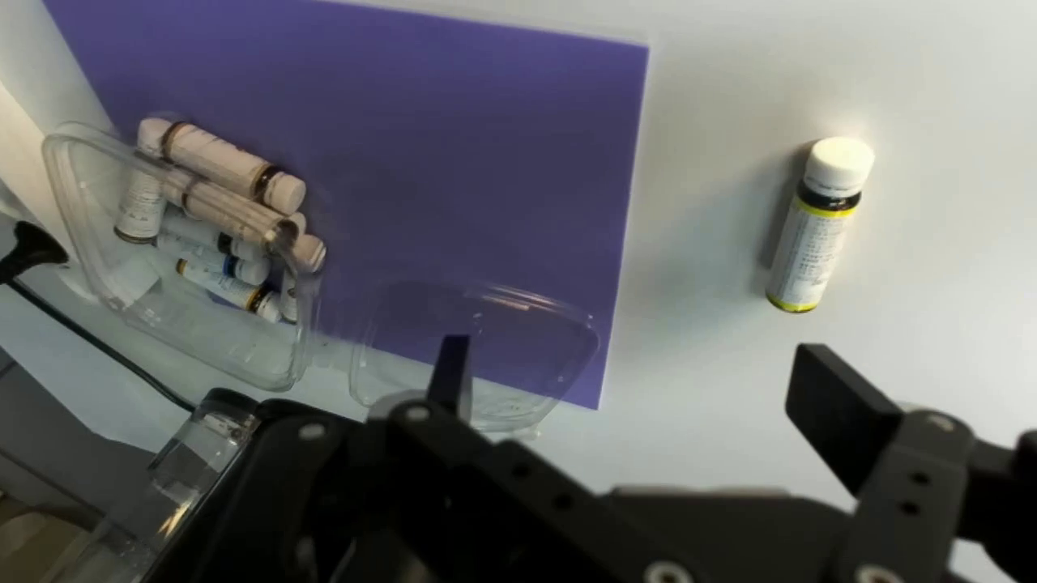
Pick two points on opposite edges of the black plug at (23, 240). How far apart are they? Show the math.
Physical size ≈ 3.4 cm
Opposite edges: (17, 222), (32, 266)
Size in pixels = √((32 - 17)² + (266 - 222)²) = 46 px
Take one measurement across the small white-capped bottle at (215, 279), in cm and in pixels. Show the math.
Physical size ≈ 7.7 cm
Opposite edges: (177, 261), (278, 308)
Size in pixels = √((278 - 177)² + (308 - 261)²) = 111 px
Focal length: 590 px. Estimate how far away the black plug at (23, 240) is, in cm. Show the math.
Distance from the camera = focal length × physical size / size in pixels = 590 × 3.4 / 46 = 43.6 cm
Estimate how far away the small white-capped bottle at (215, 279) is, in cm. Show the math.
Distance from the camera = focal length × physical size / size in pixels = 590 × 7.7 / 111 = 40.9 cm
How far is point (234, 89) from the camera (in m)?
0.33
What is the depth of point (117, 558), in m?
0.61
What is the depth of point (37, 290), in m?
0.60
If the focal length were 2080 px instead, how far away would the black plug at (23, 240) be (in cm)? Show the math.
Distance from the camera = focal length × physical size / size in pixels = 2080 × 3.4 / 46 = 153.7 cm
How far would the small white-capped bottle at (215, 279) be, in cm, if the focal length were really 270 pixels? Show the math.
Distance from the camera = focal length × physical size / size in pixels = 270 × 7.7 / 111 = 18.7 cm
